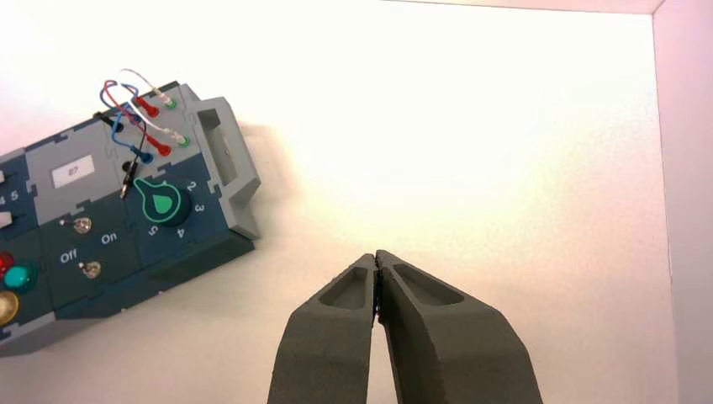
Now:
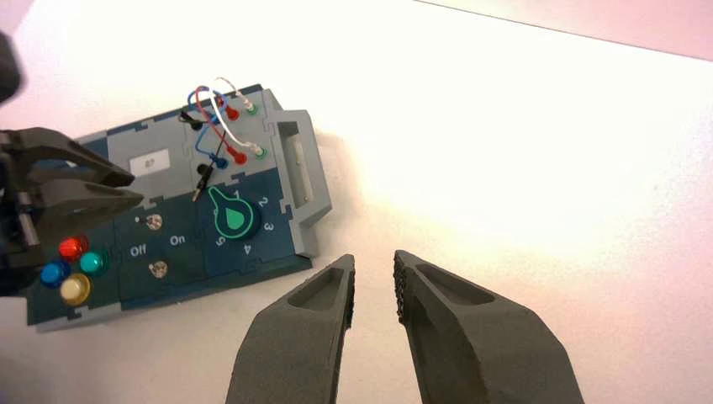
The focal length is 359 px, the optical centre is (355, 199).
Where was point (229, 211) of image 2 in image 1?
[156, 198]
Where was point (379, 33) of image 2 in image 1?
[291, 28]
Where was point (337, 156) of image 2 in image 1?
[266, 143]
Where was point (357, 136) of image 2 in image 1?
[283, 122]
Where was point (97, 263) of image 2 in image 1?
[23, 276]
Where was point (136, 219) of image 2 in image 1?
[62, 224]
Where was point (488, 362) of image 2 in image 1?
on the gripper
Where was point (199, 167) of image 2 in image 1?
[124, 165]
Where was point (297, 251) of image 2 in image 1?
[229, 225]
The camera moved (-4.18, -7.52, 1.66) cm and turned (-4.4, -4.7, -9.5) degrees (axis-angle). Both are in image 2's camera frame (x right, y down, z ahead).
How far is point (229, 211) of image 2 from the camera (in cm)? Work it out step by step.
Match in image 1: (156, 198)
Lens distortion: small
Corrected for the turn = (156, 198) rotated by (4.4, 4.7, 9.5) degrees = (197, 142)
Disparity in y = 142 − 211 = -69 px
Pixels from centre = 142 − 199 = -57 px
Depth = (focal length × move down − pixels from centre × move ahead) / disparity = (359 × (-7.52) − (-57) × 1.66) / (-69) = (-2699.68 − (-94.62)) / (-69) = -2605.06 / (-69) = 37.8 cm
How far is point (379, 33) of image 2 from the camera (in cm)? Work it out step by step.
Match in image 1: (291, 28)
Lens distortion: small
Corrected for the turn = (291, 28) rotated by (4.4, 4.7, 9.5) degrees = (351, -12)
Disparity in y = -12 − 33 = -45 px
Pixels from centre = -12 − 199 = -211 px
Depth = (focal length × move down − pixels from centre × move ahead) / disparity = (359 × (-7.52) − (-211) × 1.66) / (-45) = (-2699.68 − (-350.26)) / (-45) = -2349.42 / (-45) = 52.2 cm
